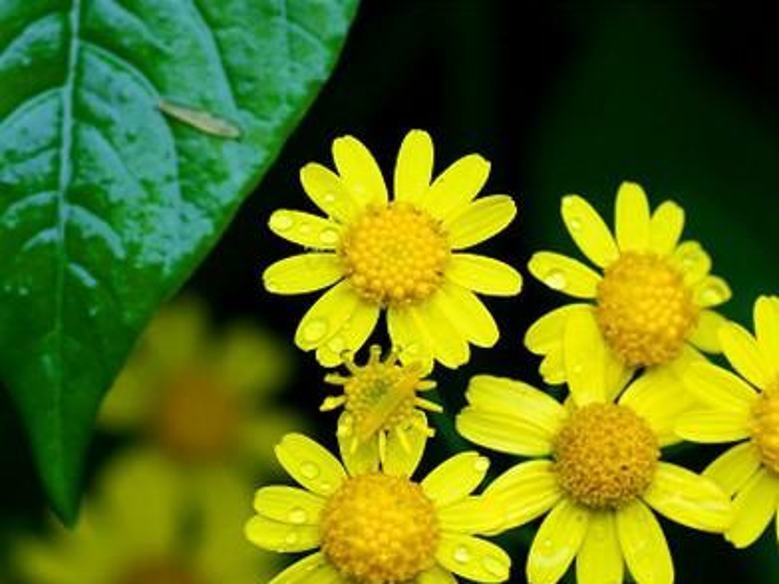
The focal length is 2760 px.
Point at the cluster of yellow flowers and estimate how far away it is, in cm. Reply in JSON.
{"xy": [557, 436], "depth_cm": 16.9}
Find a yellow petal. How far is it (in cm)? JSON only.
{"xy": [644, 547], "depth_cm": 16.6}
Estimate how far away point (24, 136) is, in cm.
16.7
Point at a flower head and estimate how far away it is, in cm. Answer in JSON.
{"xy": [593, 471], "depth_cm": 16.6}
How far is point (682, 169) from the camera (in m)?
0.232
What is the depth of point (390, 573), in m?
0.164
